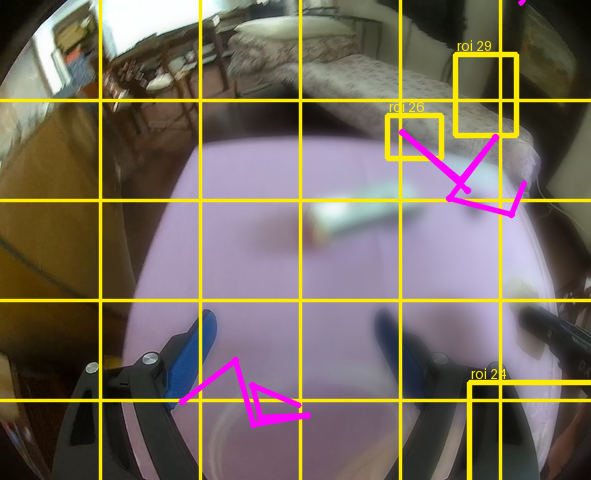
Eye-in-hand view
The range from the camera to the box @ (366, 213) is 17.2 cm.
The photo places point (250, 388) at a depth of 13.6 cm.
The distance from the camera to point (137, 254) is 78.4 cm.
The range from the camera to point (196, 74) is 195.5 cm.
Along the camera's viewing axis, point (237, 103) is 134.7 cm out.
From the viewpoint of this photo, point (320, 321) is 15.7 cm away.
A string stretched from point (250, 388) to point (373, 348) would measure 9.2 cm.
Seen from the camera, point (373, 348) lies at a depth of 14.4 cm.
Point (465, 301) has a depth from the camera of 15.3 cm.
